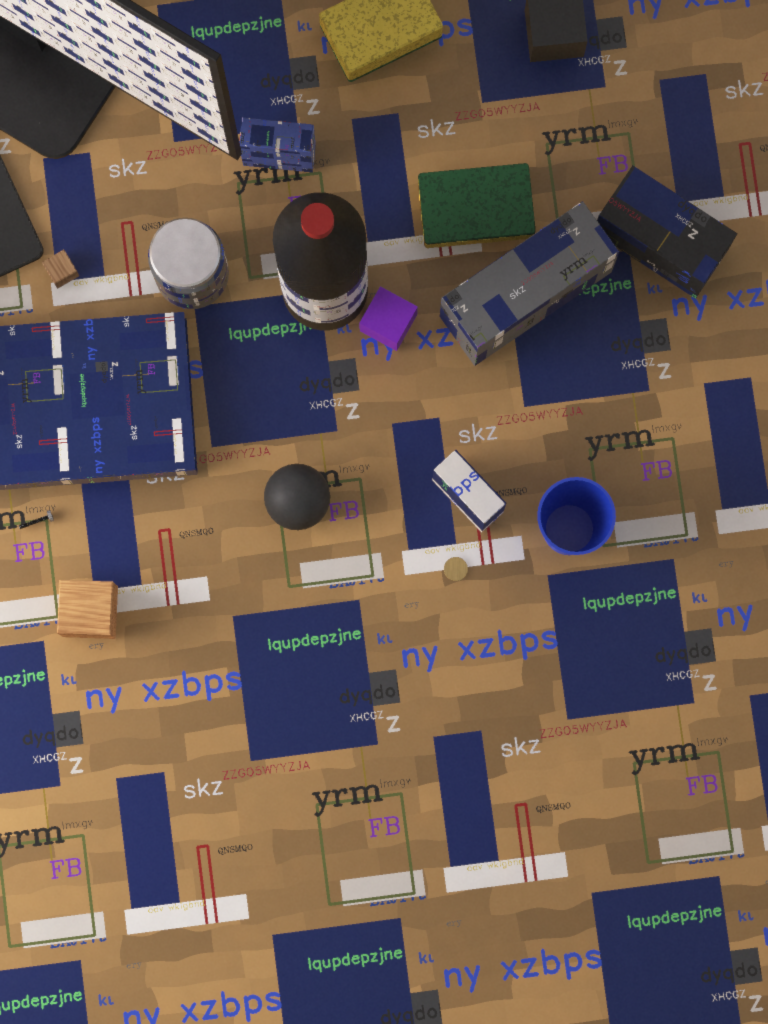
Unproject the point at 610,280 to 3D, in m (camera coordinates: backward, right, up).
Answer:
(-2.812, 0.232, 0.237)

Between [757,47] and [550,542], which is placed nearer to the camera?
[550,542]

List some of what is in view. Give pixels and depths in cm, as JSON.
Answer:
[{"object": "jar", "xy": [188, 263], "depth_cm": 270.8}, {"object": "box", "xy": [665, 231], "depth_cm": 274.2}]

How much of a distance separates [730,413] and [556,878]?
503 mm

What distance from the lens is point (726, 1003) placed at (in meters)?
2.723

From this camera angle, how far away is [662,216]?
274.4 centimetres

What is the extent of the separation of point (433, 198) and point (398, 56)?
0.158 metres

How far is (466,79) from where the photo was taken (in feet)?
9.313

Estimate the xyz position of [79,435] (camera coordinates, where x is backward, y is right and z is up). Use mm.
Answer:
(-2759, -306, 77)

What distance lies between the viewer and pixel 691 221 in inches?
107.99

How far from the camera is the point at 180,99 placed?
2.603 metres

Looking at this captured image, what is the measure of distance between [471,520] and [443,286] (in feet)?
0.801

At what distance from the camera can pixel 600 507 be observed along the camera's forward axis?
2718 mm

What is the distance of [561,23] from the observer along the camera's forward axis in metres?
2.788

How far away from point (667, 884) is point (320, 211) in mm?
766

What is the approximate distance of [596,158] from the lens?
9.279ft
